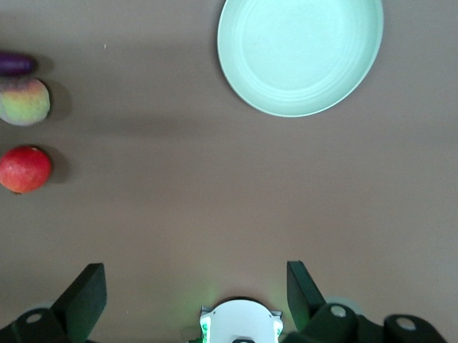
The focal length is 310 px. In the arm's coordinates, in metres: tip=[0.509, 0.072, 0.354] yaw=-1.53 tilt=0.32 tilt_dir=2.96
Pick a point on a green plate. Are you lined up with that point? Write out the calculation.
Green plate: pixel (300, 27)
Going straight down, the gripper lands at: (223, 98)
Offset right in the image ~ 0.109 m
Offset up in the image ~ 0.106 m
Image right, in the arm's axes = (cos(yaw), sin(yaw)) = (cos(-1.53), sin(-1.53)) = (0.041, -0.999)
Image up, in the arm's axes = (-sin(yaw), cos(yaw)) = (0.999, 0.041)
Move = offset right * image right + offset up * image up = 0.109 * (0.041, -0.999) + 0.106 * (0.999, 0.041) = (0.110, -0.105) m
Target = tip + move = (0.509, 0.072) + (0.110, -0.105) = (0.619, -0.033) m
Distance to move = sqrt(0.110**2 + (-0.105)**2) = 0.152 m
Lined up (within 0.02 m)? 0.152 >= 0.02, so no
